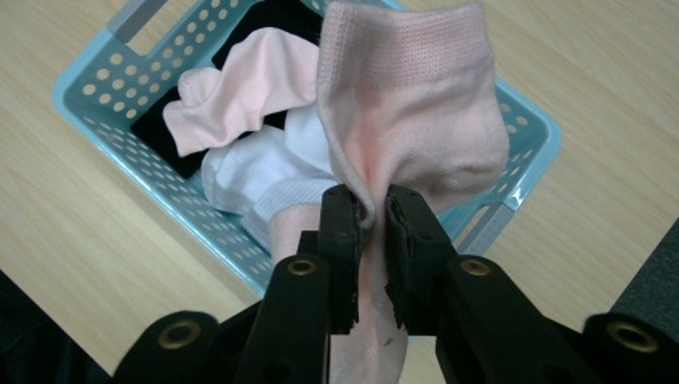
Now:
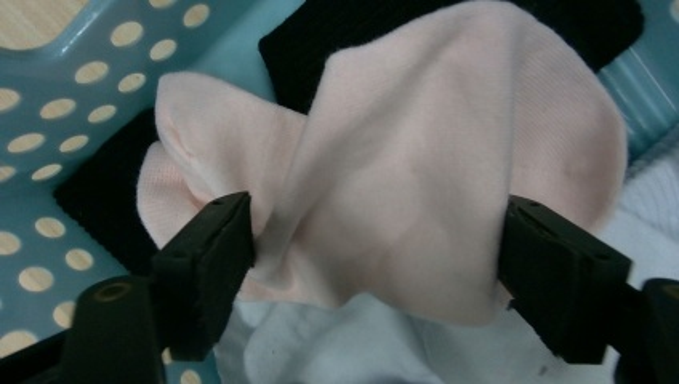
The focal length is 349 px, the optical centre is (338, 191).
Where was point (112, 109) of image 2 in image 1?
[158, 87]
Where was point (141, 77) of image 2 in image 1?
[169, 73]
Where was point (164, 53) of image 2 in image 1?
[177, 64]
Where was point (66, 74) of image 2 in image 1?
[149, 65]
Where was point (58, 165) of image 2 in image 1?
[135, 111]
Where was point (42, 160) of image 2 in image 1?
[132, 105]
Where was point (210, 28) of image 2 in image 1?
[193, 56]
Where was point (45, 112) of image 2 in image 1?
[139, 80]
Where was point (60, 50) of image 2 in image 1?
[149, 56]
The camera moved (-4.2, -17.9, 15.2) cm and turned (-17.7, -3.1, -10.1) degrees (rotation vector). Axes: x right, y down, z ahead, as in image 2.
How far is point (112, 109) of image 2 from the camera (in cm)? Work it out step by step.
Match in image 1: (158, 87)
Lens distortion: small
Corrected for the turn = (158, 87) rotated by (17.7, 3.1, 10.1) degrees = (187, -77)
Disparity in y = -77 - 109 = -186 px
Pixels from centre = -77 - 191 = -268 px
Depth = (focal length * move down - pixels from centre * move ahead) / disparity = (349 * (-17.9) - (-268) * 15.2) / (-186) = (-6247.1 - (-4073.6)) / (-186) = -2173.5 / (-186) = 11.7 cm
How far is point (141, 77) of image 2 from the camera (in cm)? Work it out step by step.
Match in image 1: (169, 73)
Lens distortion: small
Corrected for the turn = (169, 73) rotated by (17.7, 3.1, 10.1) degrees = (200, -94)
Disparity in y = -94 - 77 = -171 px
Pixels from centre = -94 - 191 = -285 px
Depth = (focal length * move down - pixels from centre * move ahead) / disparity = (349 * (-17.9) - (-285) * 15.2) / (-171) = (-6247.1 - (-4332)) / (-171) = -1915.1 / (-171) = 11.2 cm
